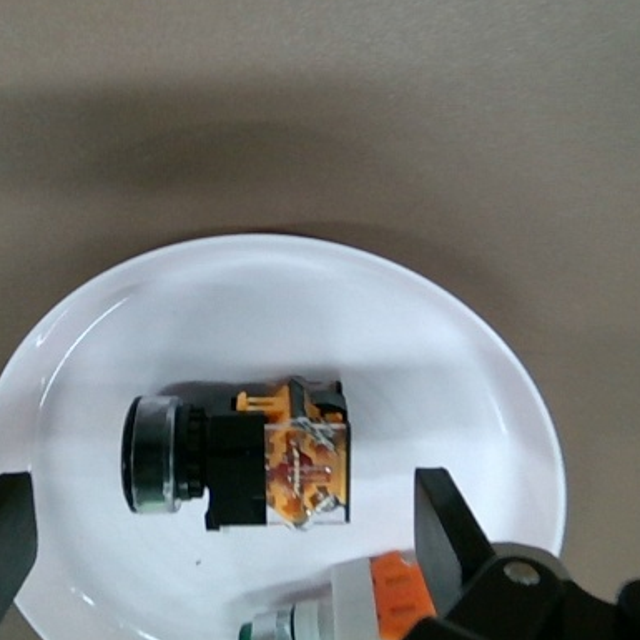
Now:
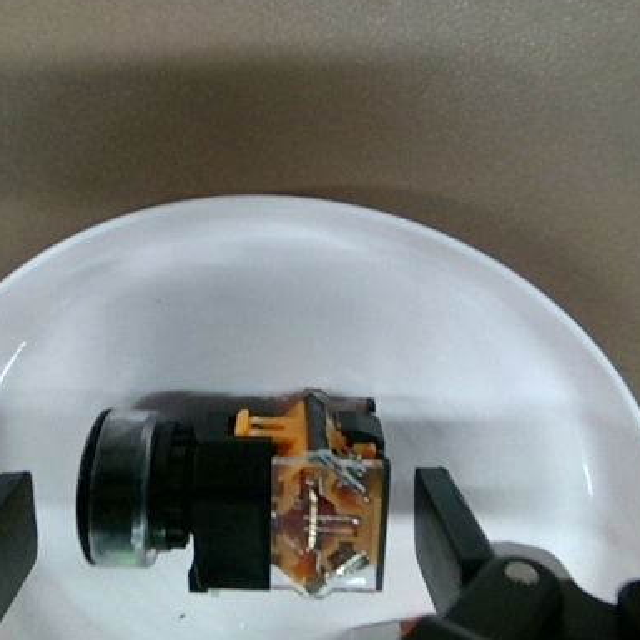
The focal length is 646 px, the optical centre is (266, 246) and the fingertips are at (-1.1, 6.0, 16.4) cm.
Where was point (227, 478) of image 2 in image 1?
[232, 442]
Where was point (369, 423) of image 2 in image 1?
[337, 398]
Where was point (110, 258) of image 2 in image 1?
[137, 282]
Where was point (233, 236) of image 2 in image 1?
[232, 262]
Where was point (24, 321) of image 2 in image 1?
[72, 331]
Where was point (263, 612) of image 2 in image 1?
[262, 550]
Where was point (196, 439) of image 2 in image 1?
[207, 416]
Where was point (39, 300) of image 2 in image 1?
[82, 316]
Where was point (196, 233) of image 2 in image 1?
[203, 261]
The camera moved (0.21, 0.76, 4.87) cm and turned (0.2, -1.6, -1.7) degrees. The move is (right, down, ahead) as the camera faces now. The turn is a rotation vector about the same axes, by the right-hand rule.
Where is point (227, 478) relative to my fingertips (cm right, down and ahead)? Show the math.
Same point in image 1: (232, 442)
Lens distortion: small
With the camera's turn undone = (232, 442) rotated by (-0.2, 1.6, 1.7) degrees = (244, 443)
Shift in y = 443 - 478 = -35 px
Pixels from centre = 443 - 246 = 197 px
Depth = (focal length * move down - pixels from centre * move ahead) / shift = (646 * 0.76 - 197 * 4.87) / (-35) = (490.96 - 959.39) / (-35) = -468.43 / (-35) = 13.4 cm
Right of the camera = (x - centre x) * depth / focal length = (227 - 266) * 13.4 / 646 = -0.8 cm
Down from the camera = (y - centre y) * depth / focal length = (478 - 246) * 13.4 / 646 = 4.8 cm
Offset = (right, down, depth) - fingertips = (-0.8, 4.8, 13.4) - (-1.1, 6.0, 16.4) = (0.3, -1.2, -3.0) cm
Between the fingers? maybe
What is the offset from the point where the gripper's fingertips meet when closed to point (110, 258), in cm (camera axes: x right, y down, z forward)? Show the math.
Same point in image 1: (137, 282)
Lens distortion: small
With the camera's turn undone = (137, 282) rotated by (-0.2, 1.6, 1.7) degrees = (155, 281)
Shift in x = 155 - 110 = 45 px
Pixels from centre = 155 - 266 = -111 px
Depth = (focal length * move right - pixels from centre * move ahead) / shift = (646 * 0.21 - (-111) * 4.87) / 45 = (135.66 - (-540.57)) / 45 = 676.23 / 45 = 15.0 cm
Right of the camera = (x - centre x) * depth / focal length = (110 - 266) * 15.0 / 646 = -3.6 cm
Down from the camera = (y - centre y) * depth / focal length = (258 - 246) * 15.0 / 646 = 0.3 cm
Offset = (right, down, depth) - fingertips = (-3.6, 0.3, 15.0) - (-1.1, 6.0, 16.4) = (-2.5, -5.7, -1.4) cm
Between the fingers? no
